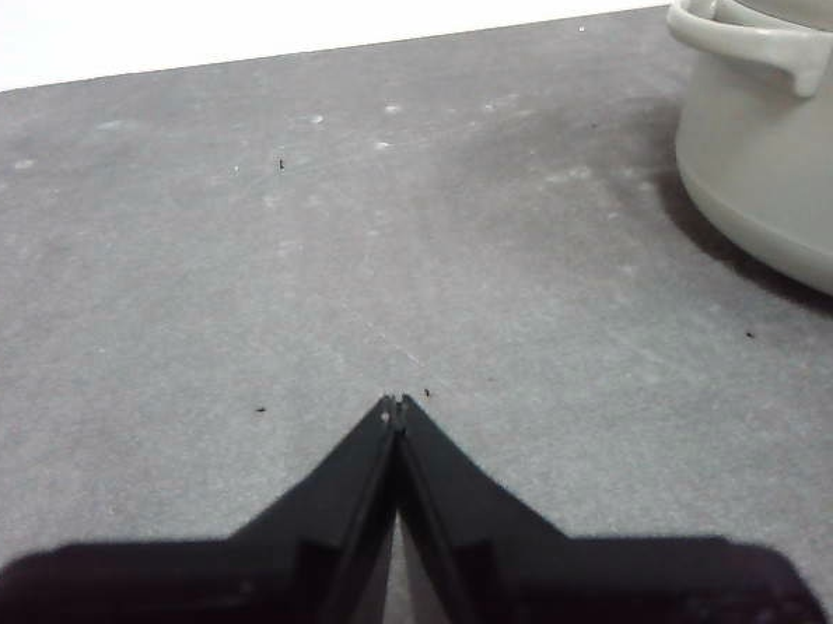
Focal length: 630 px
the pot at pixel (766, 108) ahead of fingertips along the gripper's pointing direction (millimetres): 162
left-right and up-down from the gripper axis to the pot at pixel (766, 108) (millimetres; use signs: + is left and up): -155, 49
